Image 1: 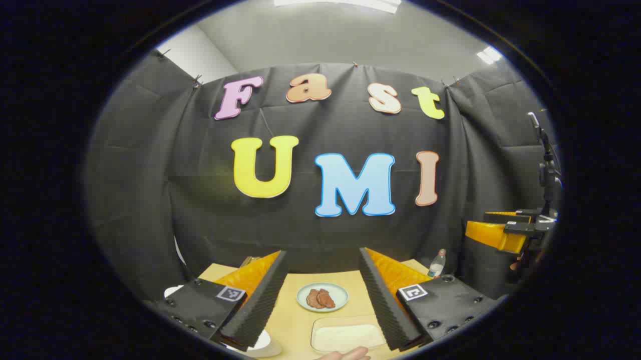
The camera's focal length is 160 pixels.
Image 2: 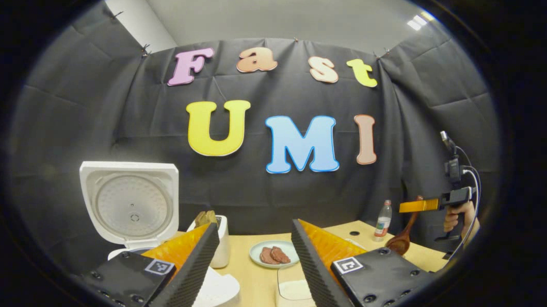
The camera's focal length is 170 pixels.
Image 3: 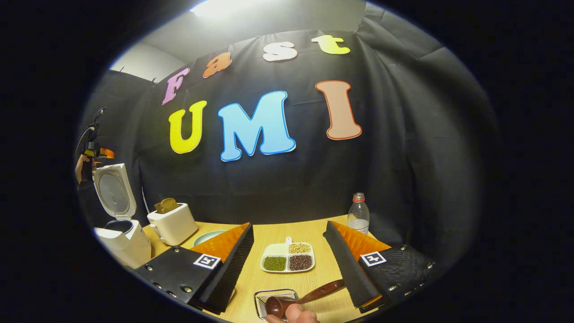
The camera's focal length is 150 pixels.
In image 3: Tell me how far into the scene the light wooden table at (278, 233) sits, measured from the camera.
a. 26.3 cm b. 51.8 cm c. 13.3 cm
b.

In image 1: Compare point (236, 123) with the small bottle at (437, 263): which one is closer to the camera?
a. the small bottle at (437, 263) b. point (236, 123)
a.

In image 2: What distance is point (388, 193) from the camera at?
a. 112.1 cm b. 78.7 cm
b.

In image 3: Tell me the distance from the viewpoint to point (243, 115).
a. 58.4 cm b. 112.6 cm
a.

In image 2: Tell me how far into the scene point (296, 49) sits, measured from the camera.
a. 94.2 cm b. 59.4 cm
a.

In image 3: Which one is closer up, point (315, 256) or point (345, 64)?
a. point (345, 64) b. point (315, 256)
b.

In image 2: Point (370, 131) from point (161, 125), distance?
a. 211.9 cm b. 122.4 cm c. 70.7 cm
b.

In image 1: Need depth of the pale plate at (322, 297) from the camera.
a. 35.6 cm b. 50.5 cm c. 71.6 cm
b.

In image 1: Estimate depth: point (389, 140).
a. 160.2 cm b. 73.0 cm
b.

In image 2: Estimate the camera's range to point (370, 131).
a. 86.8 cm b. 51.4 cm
a.

